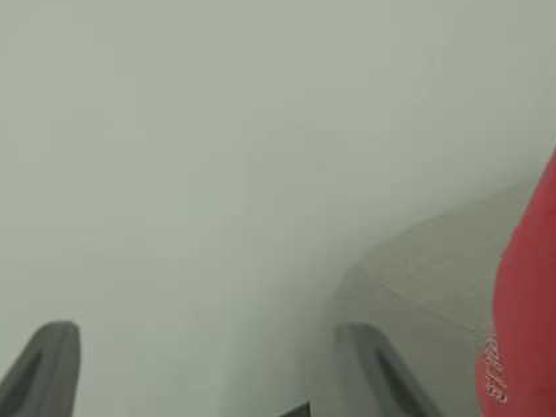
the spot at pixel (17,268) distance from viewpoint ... 21.1 inches
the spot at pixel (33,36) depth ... 19.2 inches
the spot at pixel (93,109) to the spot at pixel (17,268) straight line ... 5.9 inches
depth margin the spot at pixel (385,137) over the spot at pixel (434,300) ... 9.2 inches
